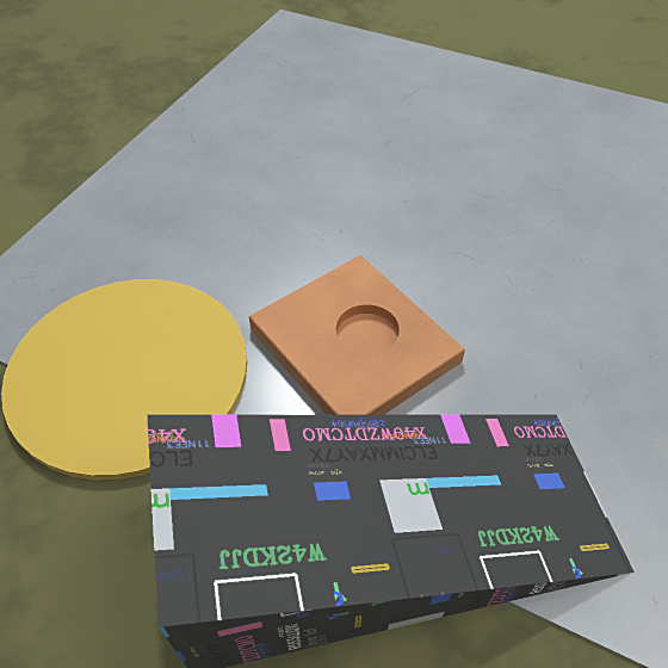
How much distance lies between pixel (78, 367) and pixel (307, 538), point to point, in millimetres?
138
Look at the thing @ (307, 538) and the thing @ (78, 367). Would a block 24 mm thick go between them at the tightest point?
no
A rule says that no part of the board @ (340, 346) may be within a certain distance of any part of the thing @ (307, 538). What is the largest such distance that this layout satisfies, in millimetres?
7
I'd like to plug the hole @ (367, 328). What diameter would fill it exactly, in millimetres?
27
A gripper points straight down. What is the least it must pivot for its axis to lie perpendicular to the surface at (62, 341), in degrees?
0
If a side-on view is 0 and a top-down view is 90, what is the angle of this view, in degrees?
51
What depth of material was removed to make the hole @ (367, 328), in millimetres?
6
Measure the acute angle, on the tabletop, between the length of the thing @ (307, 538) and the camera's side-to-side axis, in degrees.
12
